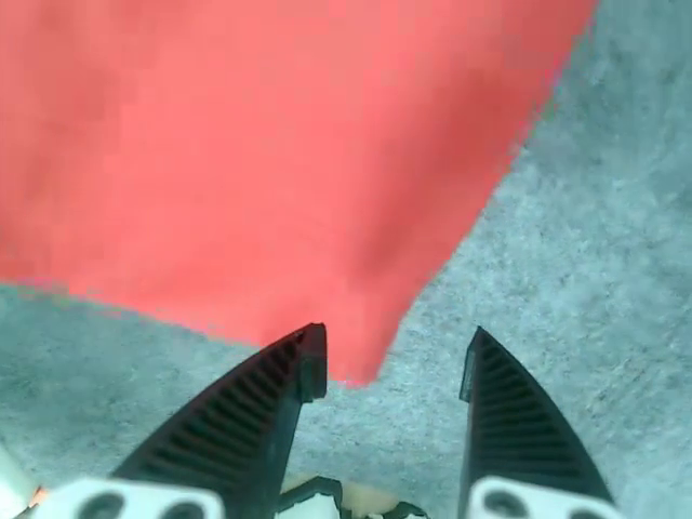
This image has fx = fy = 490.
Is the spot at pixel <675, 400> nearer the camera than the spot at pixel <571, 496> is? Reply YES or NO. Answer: NO.
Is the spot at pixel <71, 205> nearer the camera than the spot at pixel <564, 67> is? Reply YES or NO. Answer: NO.
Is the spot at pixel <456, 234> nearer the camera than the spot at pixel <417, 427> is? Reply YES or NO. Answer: YES.
